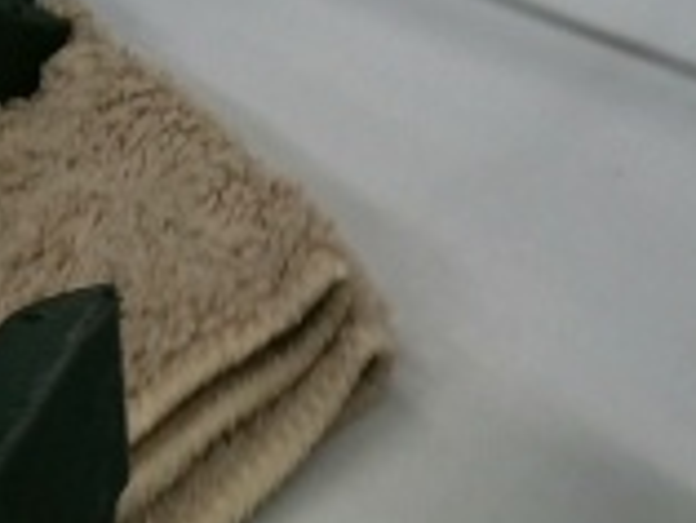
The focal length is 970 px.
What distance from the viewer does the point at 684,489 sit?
5.11 inches

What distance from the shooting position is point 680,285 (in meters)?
0.149

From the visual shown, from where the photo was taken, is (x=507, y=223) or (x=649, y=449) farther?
(x=507, y=223)

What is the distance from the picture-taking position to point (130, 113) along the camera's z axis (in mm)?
179

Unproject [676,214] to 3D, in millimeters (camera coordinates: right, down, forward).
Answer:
(53, -7, 156)

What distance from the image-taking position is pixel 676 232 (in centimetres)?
15.4

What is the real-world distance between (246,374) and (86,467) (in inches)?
2.28

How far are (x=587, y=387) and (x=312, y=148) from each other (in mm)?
72

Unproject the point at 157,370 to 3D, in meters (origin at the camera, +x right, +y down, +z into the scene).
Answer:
(-0.028, 0.016, 0.143)

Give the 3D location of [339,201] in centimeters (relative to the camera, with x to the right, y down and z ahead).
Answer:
(-0.2, -1.1, 17.4)

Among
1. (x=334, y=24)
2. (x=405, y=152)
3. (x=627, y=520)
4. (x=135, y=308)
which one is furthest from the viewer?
(x=334, y=24)

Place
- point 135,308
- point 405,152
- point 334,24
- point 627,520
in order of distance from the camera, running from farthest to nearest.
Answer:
point 334,24 → point 405,152 → point 135,308 → point 627,520

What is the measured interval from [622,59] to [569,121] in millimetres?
18

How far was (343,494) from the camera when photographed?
14.1 cm

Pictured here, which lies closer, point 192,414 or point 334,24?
point 192,414

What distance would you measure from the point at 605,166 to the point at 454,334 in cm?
4.1

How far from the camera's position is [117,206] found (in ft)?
0.543

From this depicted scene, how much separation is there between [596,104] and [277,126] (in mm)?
61

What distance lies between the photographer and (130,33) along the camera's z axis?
0.219 m

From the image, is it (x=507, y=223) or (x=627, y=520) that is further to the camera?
(x=507, y=223)

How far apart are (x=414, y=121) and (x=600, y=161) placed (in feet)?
0.118

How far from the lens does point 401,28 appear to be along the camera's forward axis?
7.82 inches

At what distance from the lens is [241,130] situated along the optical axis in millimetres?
191
